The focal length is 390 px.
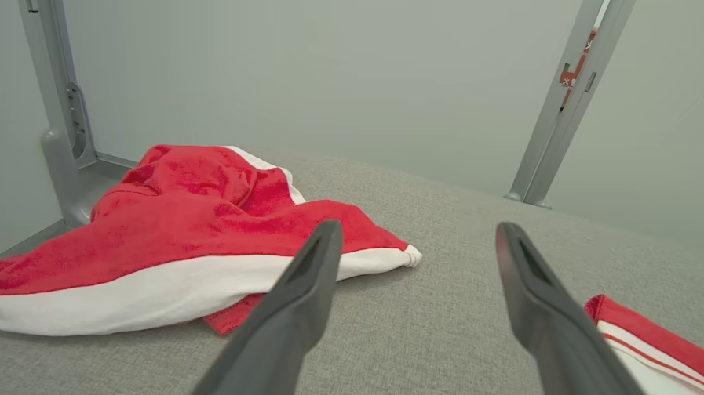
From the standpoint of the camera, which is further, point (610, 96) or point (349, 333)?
point (610, 96)

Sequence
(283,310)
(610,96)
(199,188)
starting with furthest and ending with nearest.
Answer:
(610,96)
(199,188)
(283,310)

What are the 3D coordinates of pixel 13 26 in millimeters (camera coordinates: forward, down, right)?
(608, -247, -486)

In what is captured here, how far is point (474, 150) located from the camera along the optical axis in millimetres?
754

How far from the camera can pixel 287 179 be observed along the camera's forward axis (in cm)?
39.1

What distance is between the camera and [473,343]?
0.254 m

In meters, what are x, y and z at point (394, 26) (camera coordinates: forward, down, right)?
(0.695, -0.307, 0.077)

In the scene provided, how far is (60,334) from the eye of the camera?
235 mm

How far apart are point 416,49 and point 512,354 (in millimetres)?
590

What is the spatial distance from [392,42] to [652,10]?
435mm

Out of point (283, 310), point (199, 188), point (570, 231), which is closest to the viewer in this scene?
point (283, 310)

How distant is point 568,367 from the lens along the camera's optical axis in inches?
2.39

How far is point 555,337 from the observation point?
0.217 feet

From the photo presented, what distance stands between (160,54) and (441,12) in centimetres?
57.8

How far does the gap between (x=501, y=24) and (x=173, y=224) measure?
2.018 ft

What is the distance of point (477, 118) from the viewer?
2.376 feet

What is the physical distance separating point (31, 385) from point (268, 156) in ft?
1.071

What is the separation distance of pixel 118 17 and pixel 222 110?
26.1cm

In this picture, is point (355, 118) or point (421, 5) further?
point (355, 118)

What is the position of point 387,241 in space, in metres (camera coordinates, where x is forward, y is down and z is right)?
(0.303, 0.035, 0.028)

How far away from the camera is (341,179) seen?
44.6 cm

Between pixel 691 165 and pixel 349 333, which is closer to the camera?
pixel 349 333

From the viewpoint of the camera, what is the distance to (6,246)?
2.234 ft
